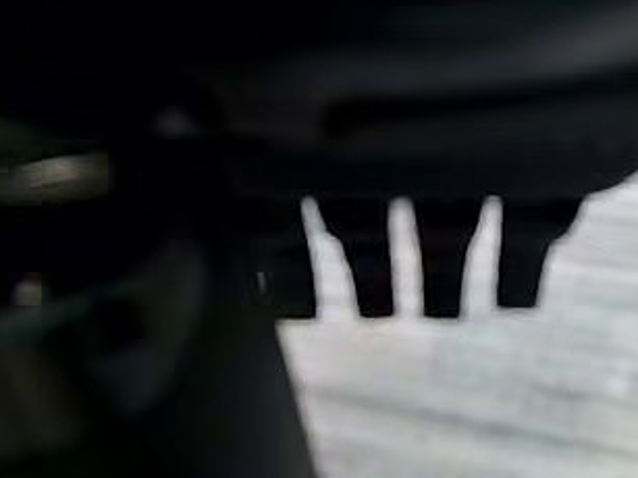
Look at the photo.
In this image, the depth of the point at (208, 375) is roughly 6.5cm.
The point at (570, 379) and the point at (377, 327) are 19.8cm apart.
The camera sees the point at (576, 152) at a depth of 5.8cm.
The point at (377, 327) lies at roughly 62.8cm from the camera.
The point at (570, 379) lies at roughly 53.5cm from the camera.
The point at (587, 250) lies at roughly 57.9cm from the camera.
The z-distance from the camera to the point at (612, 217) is 58.4cm.
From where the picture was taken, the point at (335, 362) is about 62.9cm away.
